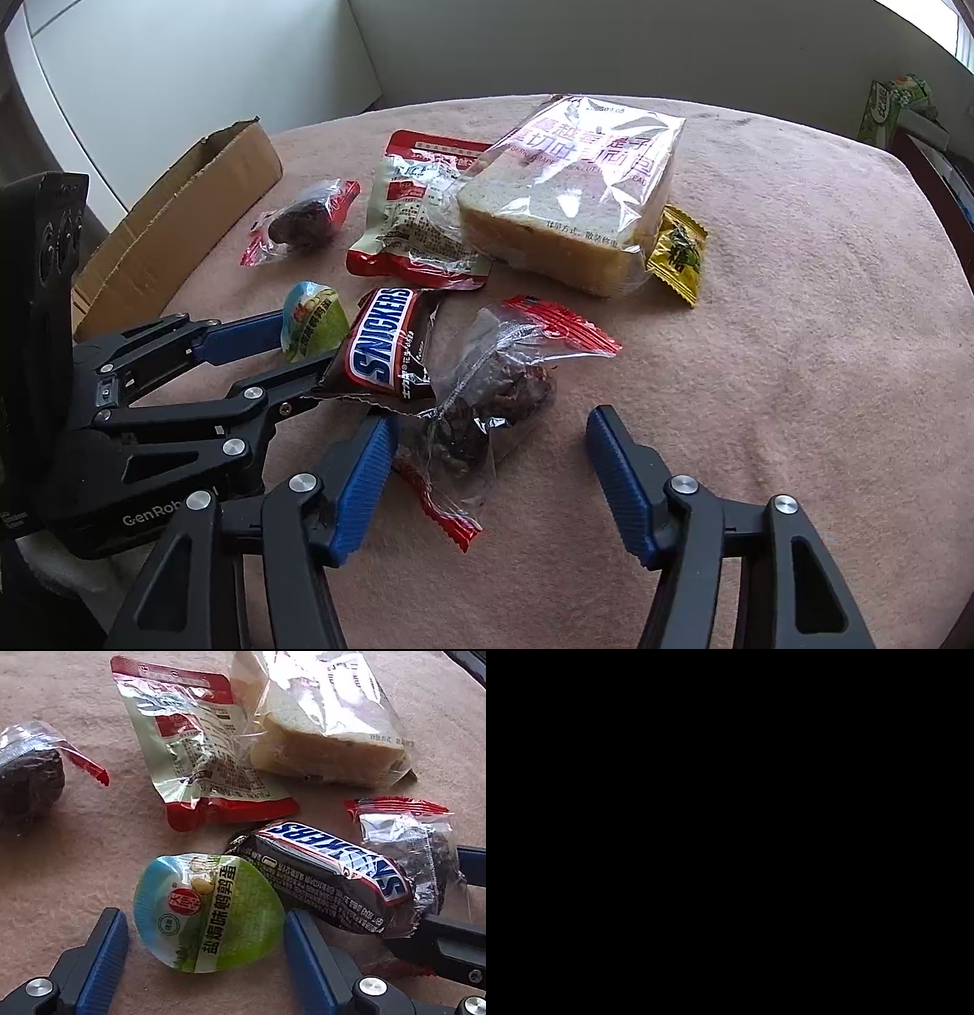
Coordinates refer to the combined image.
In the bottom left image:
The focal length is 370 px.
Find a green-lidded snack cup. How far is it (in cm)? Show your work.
Position in the image: (206, 911)
Edges: (133, 913), (284, 913)
Size in pixels = 284 - 133 = 151 px
True size ≈ 4.7 cm
Depth = focal length × true size / size in pixels = 370 × 4.7 / 151 = 11.5 cm
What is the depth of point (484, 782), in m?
0.21
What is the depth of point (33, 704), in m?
0.20
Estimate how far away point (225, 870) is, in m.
0.11
